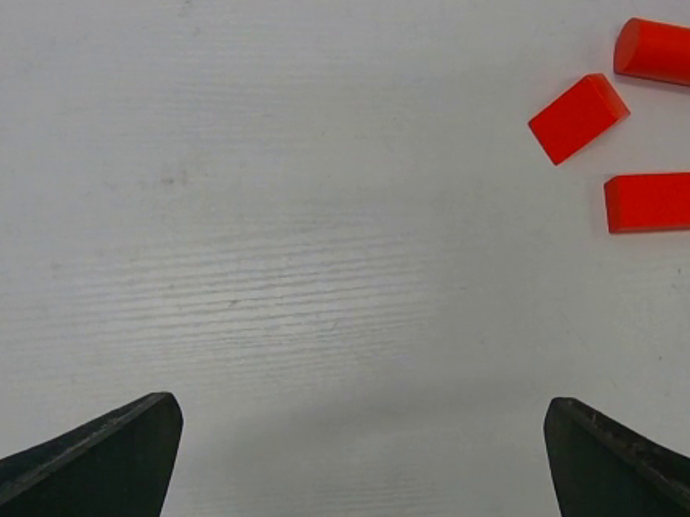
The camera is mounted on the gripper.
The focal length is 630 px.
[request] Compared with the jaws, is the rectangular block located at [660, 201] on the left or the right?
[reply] right
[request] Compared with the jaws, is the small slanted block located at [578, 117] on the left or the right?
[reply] right
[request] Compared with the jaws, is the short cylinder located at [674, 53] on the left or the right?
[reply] right
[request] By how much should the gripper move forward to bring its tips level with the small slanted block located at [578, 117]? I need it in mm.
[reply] about 175mm
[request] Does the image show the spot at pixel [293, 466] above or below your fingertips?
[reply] below
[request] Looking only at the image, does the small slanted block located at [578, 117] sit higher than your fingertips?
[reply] yes
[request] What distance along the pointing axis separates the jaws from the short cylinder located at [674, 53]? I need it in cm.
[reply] about 20.0cm
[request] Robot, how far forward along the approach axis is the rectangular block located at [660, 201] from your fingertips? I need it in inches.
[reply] about 6.0in
